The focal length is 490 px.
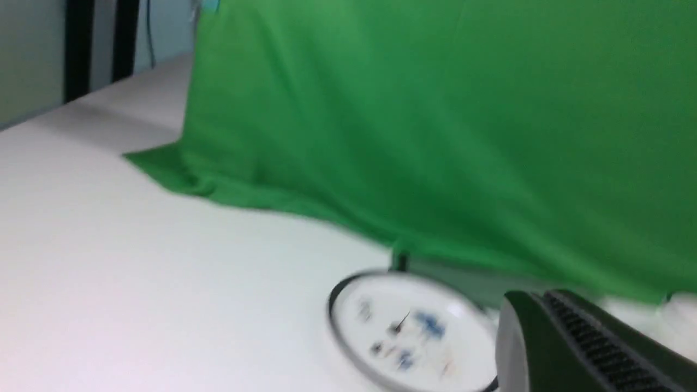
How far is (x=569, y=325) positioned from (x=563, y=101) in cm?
55.3

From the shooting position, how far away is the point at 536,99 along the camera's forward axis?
1.944ft

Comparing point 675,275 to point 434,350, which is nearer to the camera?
point 434,350

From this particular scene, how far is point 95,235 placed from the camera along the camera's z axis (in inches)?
20.83

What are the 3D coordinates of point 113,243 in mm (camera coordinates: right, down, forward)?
(-249, 50, 524)

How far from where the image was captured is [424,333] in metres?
0.487

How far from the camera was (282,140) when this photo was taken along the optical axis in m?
0.665

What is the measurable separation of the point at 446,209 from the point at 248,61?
0.324m

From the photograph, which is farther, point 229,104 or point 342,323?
point 229,104

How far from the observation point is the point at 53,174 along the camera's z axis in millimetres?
603

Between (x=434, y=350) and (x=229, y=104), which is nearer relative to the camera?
(x=434, y=350)

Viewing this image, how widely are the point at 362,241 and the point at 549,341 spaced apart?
0.520 meters

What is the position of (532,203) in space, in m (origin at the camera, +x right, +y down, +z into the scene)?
(0.244, 0.010, 0.654)

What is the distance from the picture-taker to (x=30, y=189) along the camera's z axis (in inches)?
22.57

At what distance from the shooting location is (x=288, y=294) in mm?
509

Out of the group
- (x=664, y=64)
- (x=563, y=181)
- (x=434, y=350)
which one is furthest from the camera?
(x=563, y=181)

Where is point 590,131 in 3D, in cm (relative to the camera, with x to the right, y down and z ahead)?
(29.5, -7.8, 60.4)

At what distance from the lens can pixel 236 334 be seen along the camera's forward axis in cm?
45.2

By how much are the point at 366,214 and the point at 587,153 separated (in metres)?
0.288

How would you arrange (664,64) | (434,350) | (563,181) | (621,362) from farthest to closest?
(563,181) > (664,64) > (434,350) > (621,362)

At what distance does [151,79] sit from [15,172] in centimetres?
35.1

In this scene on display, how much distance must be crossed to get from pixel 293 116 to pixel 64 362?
38.0 centimetres

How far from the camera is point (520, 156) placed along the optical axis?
2.063 feet
